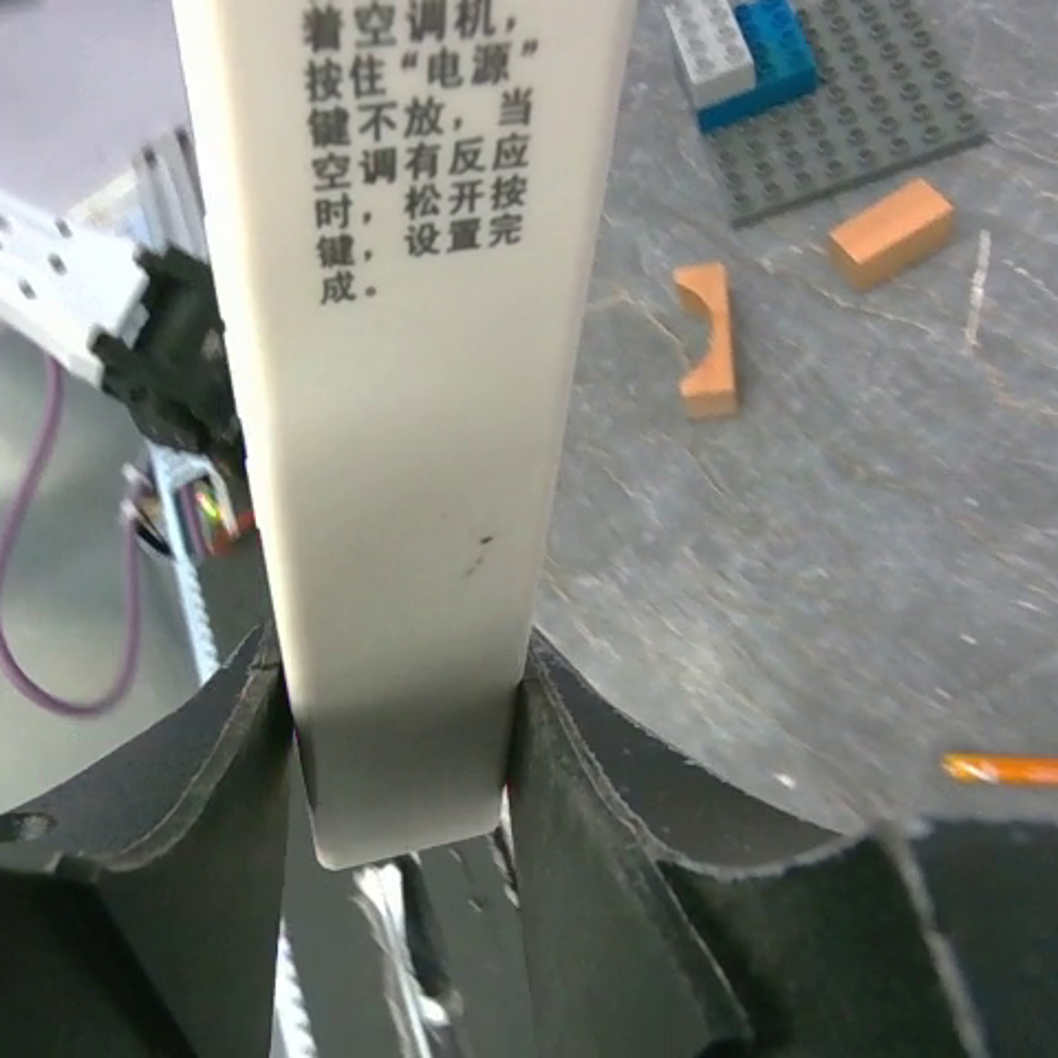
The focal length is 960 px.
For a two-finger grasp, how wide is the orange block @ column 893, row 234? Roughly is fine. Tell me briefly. 4 cm
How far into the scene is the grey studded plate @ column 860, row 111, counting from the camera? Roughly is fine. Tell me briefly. Looks like 50 cm.
